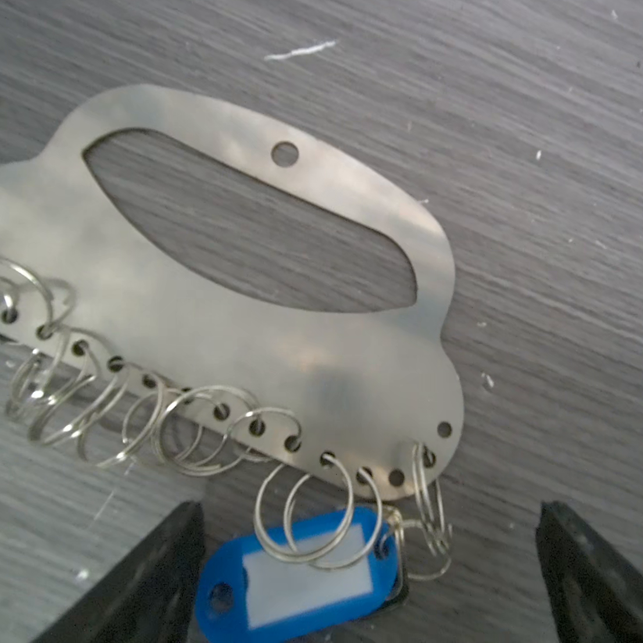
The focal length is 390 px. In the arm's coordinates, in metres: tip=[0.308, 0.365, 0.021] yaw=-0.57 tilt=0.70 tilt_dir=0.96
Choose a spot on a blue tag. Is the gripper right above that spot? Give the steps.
Blue tag: at (294, 574)
Going straight down, the gripper lands at: (369, 511)
Gap right in the picture: about -0.019 m
Gap up in the picture: about -0.013 m
Picture right, in the arm's axes = (cos(yaw), sin(yaw)) = (cos(-0.57), sin(-0.57)) = (0.842, -0.540)
Picture up, in the arm's axes = (-sin(yaw), cos(yaw)) = (0.540, 0.842)
Move = gap right * picture right + gap up * picture up = -0.019 * (0.842, -0.540) + (-0.013) * (0.540, 0.842) = (-0.023, -0.001) m
Goal = tip + move = (0.308, 0.365) + (-0.023, -0.001) = (0.285, 0.364) m
Length of the move = sqrt((-0.023)^2 + (-0.001)^2) = 0.023 m
Lined up (within 0.02 m)? 0.023 >= 0.02, so no
